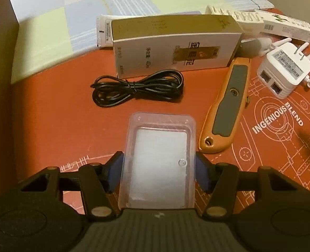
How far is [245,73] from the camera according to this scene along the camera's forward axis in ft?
0.685

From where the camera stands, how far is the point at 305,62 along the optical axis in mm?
209

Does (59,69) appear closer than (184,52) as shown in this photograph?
No

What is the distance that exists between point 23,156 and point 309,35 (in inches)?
18.51

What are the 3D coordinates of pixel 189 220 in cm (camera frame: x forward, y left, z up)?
(5.9, -1.1, -3.2)

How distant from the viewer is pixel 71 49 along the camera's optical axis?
0.754 ft

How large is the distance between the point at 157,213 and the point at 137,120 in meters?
0.100

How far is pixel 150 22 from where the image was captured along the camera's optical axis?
17.9 cm

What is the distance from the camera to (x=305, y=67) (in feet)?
0.672

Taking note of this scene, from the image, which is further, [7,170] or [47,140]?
[47,140]

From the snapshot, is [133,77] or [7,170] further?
[133,77]

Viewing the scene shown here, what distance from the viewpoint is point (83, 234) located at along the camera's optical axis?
51 millimetres

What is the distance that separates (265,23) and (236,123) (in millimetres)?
214

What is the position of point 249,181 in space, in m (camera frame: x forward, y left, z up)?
(0.090, -0.048, -0.029)

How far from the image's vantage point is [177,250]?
0.154 feet

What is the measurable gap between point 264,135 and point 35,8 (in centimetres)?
43.0

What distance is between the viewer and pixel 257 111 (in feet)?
0.681

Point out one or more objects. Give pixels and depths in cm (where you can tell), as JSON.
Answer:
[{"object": "coiled black cable", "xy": [138, 87]}, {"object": "orange utility knife", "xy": [225, 111], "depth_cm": 18.2}, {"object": "red printed cardboard", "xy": [59, 124], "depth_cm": 18.7}, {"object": "clear plastic box", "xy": [158, 151]}, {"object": "white antenna router", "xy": [284, 69], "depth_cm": 19.7}]
